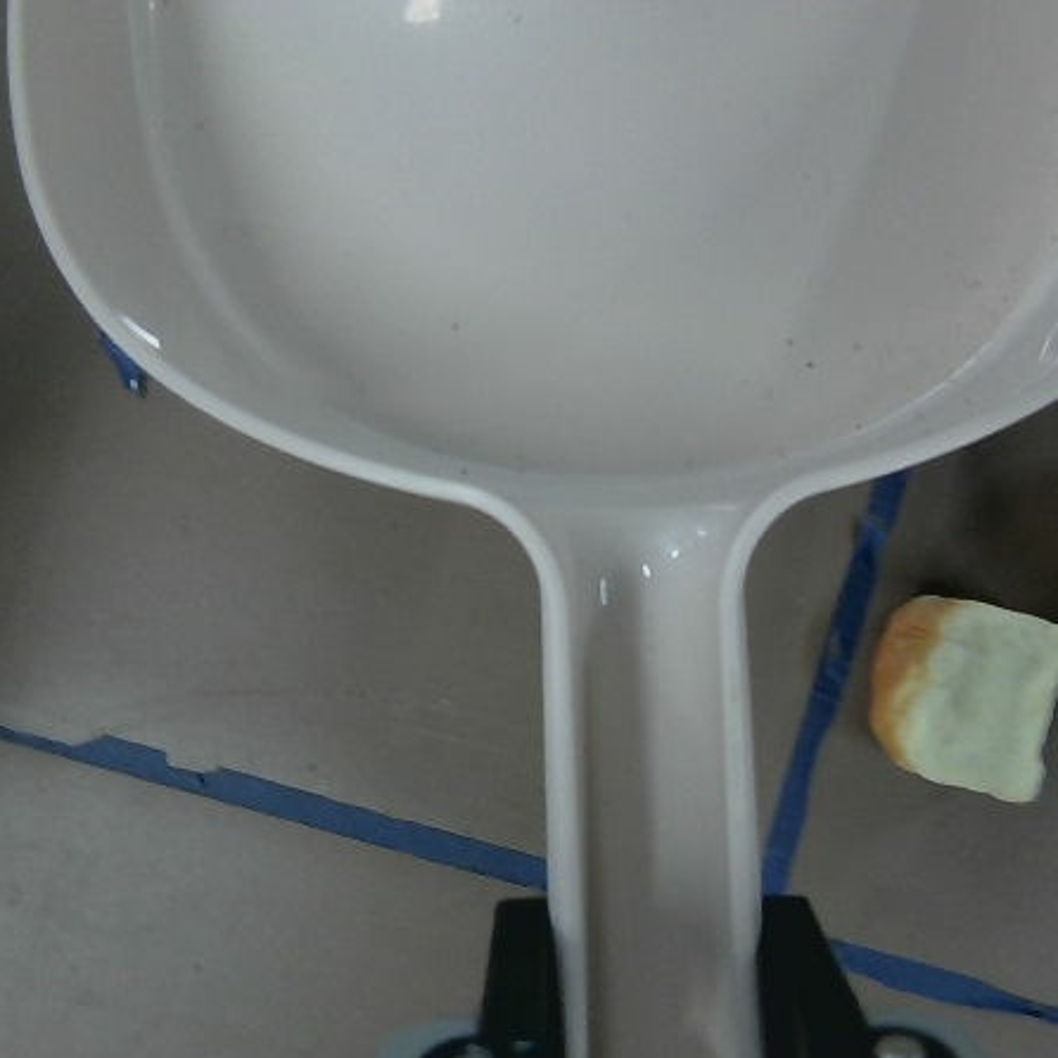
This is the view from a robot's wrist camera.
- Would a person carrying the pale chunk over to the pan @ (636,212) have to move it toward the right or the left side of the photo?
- left
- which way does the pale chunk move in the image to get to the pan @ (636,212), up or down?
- up
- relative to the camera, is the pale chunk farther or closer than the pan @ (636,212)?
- farther
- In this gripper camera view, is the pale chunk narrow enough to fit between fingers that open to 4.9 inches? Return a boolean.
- true
